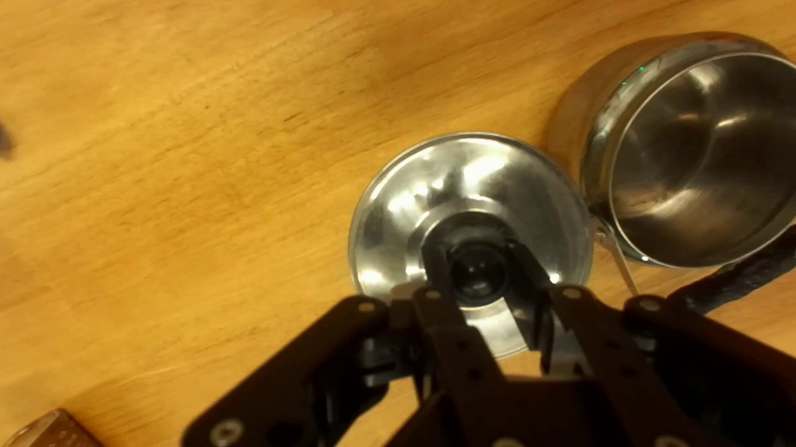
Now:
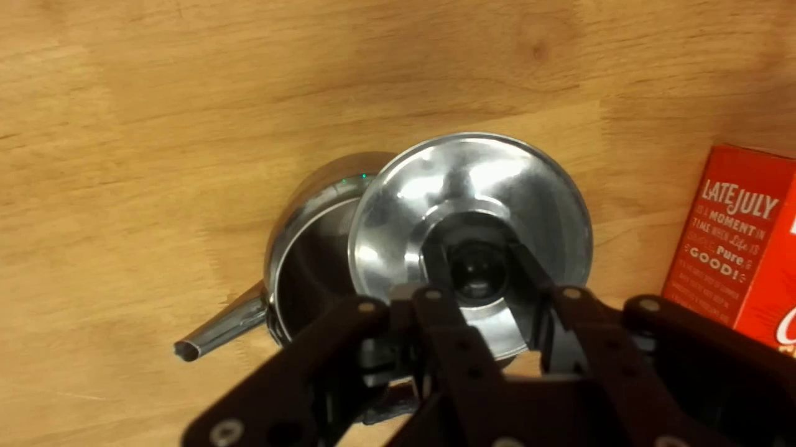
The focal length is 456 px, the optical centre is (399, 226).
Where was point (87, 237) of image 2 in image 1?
hidden
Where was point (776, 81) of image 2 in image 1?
out of view
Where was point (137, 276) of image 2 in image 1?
hidden
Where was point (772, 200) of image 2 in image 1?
out of view
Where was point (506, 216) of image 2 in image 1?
moved
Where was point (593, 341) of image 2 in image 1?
on the gripper
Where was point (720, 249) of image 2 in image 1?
out of view
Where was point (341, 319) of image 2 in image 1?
on the gripper
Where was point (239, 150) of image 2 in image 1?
[501, 82]
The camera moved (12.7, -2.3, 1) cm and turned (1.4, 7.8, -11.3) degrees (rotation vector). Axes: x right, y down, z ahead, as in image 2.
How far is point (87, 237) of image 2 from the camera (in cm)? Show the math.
In image 1: hidden, so can't triangulate
Estimated depth ≈ 26.6 cm
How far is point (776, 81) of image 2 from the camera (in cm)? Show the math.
In image 1: out of view, so can't triangulate
Estimated depth ≈ 26.9 cm
